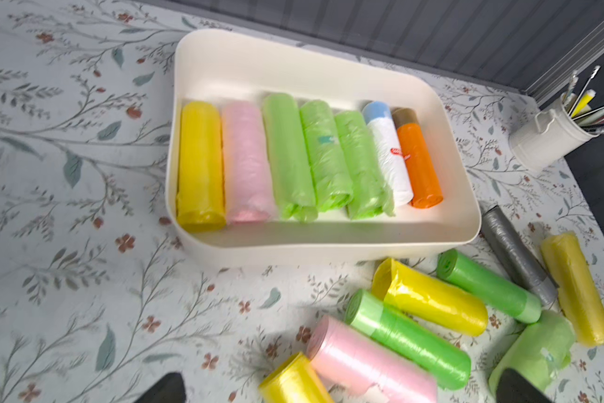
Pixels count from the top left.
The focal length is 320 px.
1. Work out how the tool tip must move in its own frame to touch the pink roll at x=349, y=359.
0.011 m to the right, 0.162 m down, 0.140 m forward.
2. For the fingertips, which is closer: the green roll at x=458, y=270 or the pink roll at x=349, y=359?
The pink roll.
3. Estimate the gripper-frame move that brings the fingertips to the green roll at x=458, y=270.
0.156 m to the right, 0.162 m down, 0.266 m forward.
